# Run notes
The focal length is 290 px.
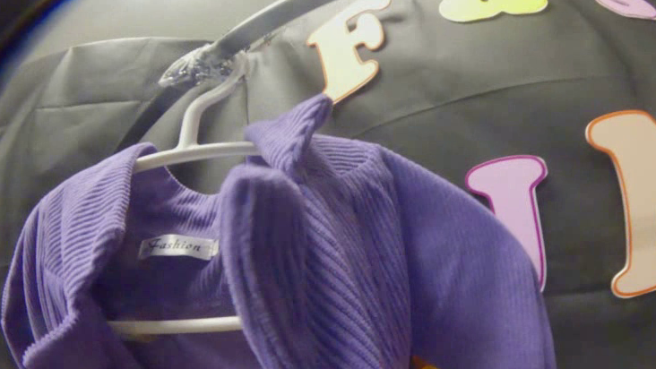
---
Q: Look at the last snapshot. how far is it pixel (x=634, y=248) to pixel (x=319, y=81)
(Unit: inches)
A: Roughly 29.0 inches.
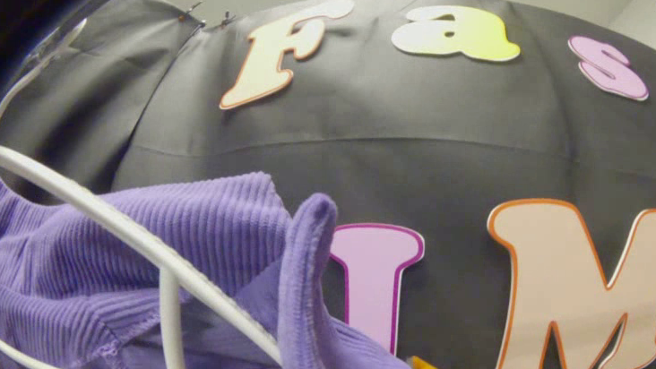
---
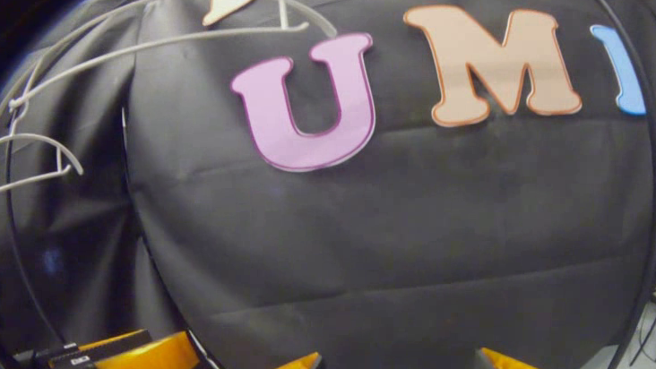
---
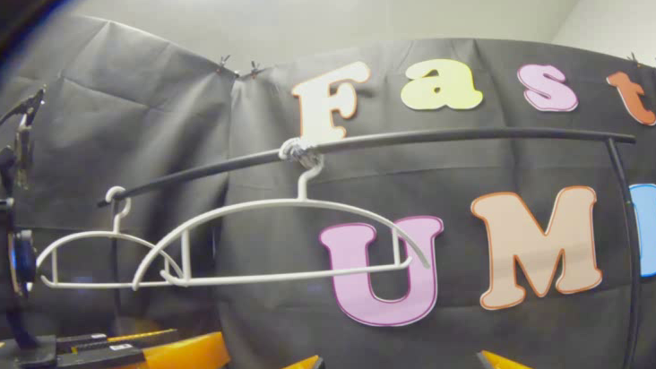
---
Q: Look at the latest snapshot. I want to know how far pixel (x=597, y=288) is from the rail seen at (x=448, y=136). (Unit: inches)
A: Roughly 23.8 inches.
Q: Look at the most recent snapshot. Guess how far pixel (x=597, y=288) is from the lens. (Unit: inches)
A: Roughly 16.6 inches.
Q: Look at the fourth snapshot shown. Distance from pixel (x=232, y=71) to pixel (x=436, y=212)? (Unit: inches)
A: Roughly 41.8 inches.
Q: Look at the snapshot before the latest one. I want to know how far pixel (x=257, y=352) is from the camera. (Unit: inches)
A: Roughly 21.8 inches.
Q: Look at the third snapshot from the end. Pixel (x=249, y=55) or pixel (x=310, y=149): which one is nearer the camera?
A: Pixel (x=310, y=149).
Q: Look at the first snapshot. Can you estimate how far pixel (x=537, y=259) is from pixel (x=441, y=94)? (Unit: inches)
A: Roughly 13.7 inches.
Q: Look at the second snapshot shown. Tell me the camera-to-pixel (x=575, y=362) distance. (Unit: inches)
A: Roughly 7.2 inches.
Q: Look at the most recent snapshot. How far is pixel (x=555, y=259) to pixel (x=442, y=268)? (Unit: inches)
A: Roughly 11.1 inches.
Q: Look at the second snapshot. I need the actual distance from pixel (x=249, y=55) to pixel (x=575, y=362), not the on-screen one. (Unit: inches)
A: Roughly 34.3 inches.
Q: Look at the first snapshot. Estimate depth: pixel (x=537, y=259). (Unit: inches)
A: Roughly 12.3 inches.
